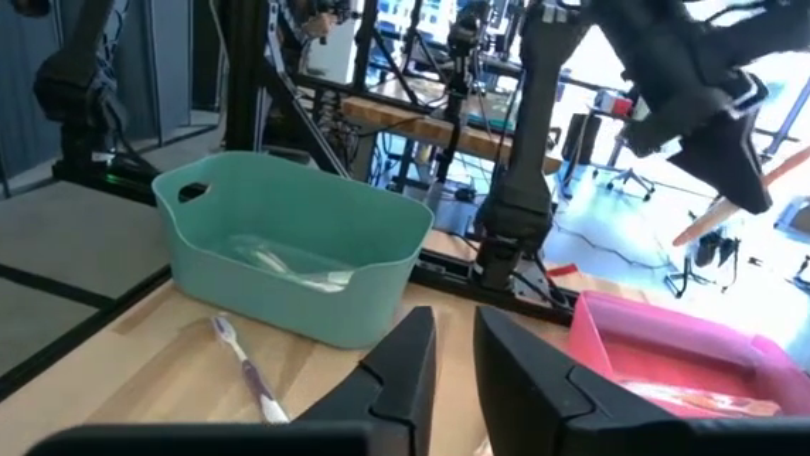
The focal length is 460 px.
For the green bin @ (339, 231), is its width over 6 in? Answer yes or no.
Yes.

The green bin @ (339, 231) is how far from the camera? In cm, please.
59.5 cm.

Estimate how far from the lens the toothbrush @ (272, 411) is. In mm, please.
385 mm.

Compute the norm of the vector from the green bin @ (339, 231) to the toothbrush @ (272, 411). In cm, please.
26.4 cm.

